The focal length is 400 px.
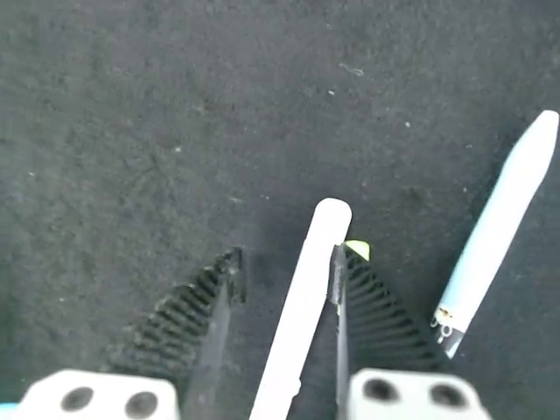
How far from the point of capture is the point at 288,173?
125 mm

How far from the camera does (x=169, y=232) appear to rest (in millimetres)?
130

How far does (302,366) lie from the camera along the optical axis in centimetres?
14.2

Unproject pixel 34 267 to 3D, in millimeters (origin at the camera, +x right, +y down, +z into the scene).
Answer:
(-80, 20, 132)

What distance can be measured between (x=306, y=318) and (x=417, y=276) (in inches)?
1.60

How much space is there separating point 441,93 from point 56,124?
116mm

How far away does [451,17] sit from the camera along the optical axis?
0.371ft

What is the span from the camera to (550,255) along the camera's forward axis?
0.441 ft

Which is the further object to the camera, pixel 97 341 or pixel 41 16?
pixel 97 341

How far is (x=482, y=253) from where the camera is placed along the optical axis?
0.415ft

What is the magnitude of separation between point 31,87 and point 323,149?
0.088 m

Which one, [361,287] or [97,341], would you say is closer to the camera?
[361,287]

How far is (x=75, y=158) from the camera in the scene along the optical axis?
122mm

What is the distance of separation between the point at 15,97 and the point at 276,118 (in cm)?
7.7

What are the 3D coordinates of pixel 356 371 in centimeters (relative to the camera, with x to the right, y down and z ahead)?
(1.7, 3.4, 8.2)

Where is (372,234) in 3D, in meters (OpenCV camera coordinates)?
(0.032, 0.009, 0.131)

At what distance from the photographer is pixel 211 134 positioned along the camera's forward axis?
0.121 m

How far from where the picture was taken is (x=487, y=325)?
0.142m

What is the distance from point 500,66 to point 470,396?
93mm

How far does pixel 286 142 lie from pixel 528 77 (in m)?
0.074
